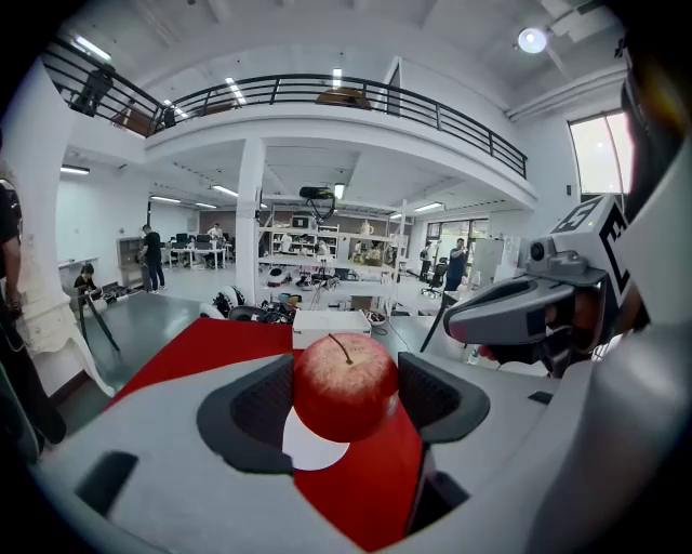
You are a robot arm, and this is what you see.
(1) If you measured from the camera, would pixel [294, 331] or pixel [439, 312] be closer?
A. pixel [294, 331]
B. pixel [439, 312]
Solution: A.
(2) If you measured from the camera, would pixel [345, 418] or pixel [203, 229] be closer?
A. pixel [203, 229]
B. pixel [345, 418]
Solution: B.
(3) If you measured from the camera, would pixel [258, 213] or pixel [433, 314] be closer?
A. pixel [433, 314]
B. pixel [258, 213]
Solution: B.
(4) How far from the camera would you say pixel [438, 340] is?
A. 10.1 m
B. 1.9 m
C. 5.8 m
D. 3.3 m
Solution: B.
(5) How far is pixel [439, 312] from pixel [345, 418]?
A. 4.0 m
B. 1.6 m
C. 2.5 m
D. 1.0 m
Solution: B.
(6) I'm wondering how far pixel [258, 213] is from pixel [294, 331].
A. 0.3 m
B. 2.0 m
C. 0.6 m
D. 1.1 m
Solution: B.
